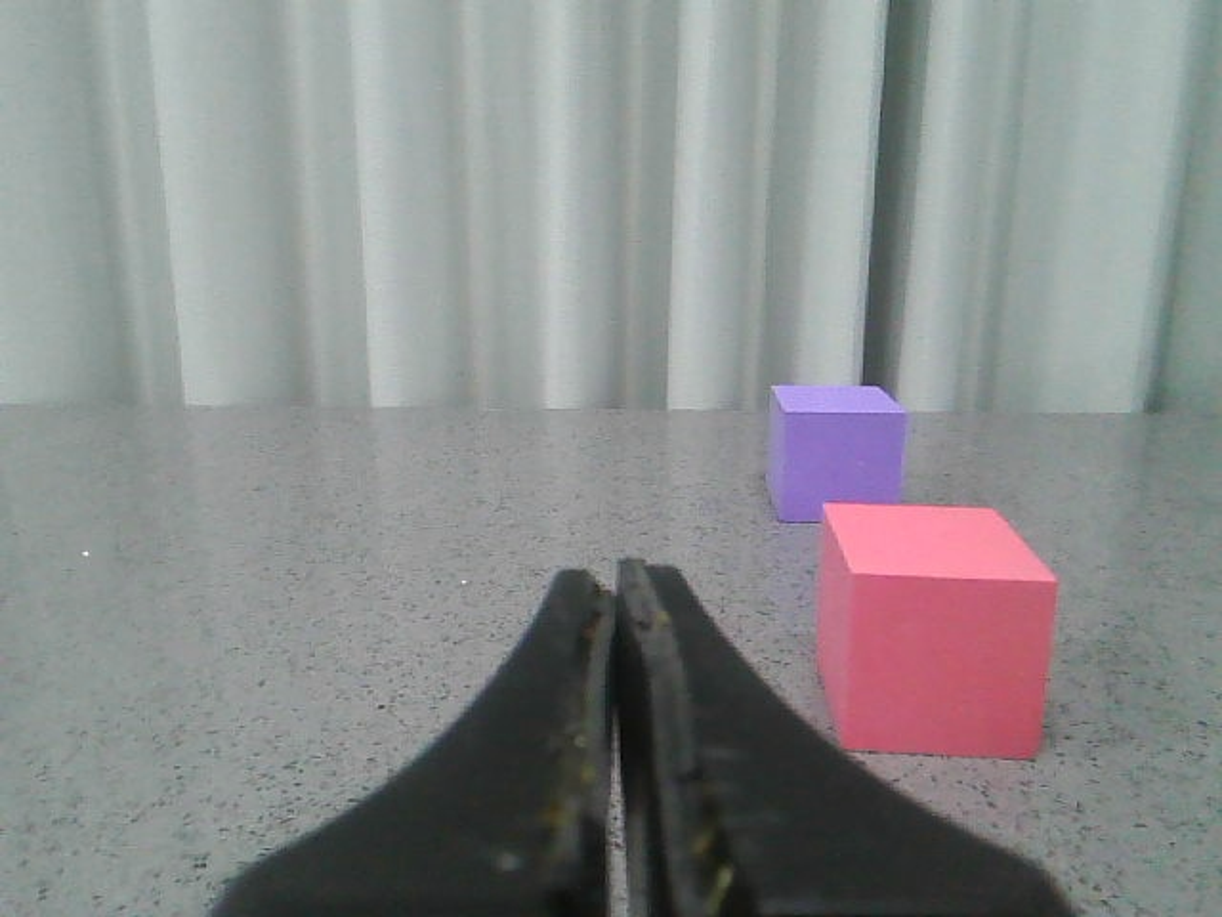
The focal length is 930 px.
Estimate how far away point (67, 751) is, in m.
0.298
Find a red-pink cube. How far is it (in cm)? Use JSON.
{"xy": [936, 597], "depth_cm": 28.0}
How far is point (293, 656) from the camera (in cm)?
35.5
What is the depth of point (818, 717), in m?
0.313
